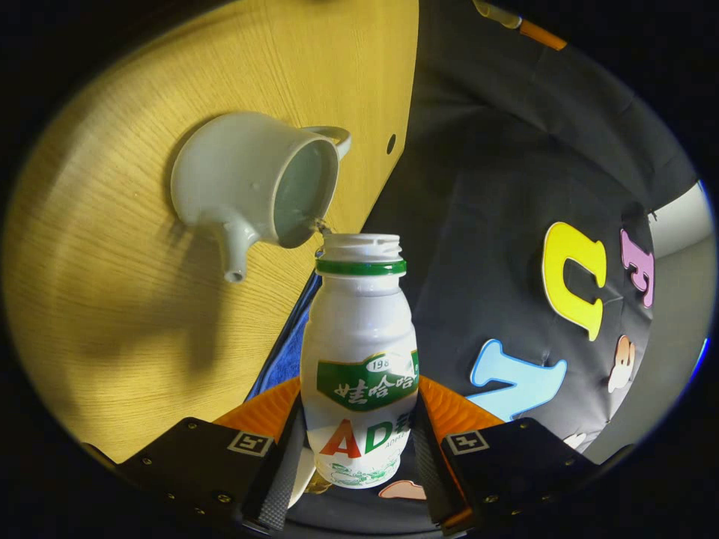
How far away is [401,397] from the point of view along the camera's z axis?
0.087 meters

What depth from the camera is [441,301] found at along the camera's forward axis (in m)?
0.467

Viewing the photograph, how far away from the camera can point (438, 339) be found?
17.28 inches

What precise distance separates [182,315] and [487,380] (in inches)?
20.48

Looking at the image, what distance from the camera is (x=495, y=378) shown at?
385 mm

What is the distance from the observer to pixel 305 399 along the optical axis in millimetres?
95

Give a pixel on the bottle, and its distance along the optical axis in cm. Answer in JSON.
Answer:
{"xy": [359, 352], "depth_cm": 8.0}

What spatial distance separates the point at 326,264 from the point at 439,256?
0.458m

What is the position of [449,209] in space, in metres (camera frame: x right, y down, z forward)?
(0.212, -0.161, 0.523)

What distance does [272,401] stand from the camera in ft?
0.312

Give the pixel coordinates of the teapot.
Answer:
(251, 183)

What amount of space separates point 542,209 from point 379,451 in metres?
0.684

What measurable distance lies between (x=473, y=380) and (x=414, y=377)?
1.362 ft

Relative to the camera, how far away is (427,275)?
19.39 inches

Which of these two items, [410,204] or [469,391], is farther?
[410,204]

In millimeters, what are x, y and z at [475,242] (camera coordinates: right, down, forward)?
(266, -73, 501)

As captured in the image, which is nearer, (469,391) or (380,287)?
(380,287)

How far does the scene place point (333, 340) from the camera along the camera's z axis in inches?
3.29

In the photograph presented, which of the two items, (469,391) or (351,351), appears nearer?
(351,351)
